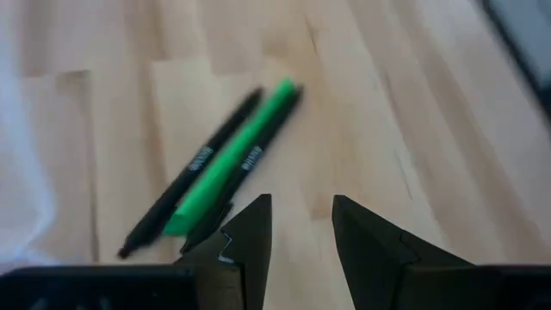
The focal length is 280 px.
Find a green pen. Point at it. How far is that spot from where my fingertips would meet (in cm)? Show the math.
Where the fingertips would meet: at (303, 206), depth ≈ 11.0 cm
Green pen: at (200, 201), depth ≈ 17.9 cm
Ahead = object depth - fingertip depth = 17.9 - 11.0 = 6.9 cm
Right of the fingertips ≈ -6.0 cm
Down from the fingertips ≈ 0.9 cm
Distance = √(ahead² + right² + down²) = √(6.9² + (-6.0)² + 0.9²) = 9.2 cm
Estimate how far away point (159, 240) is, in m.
0.175
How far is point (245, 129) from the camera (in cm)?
20.4
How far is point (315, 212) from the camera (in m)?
0.196
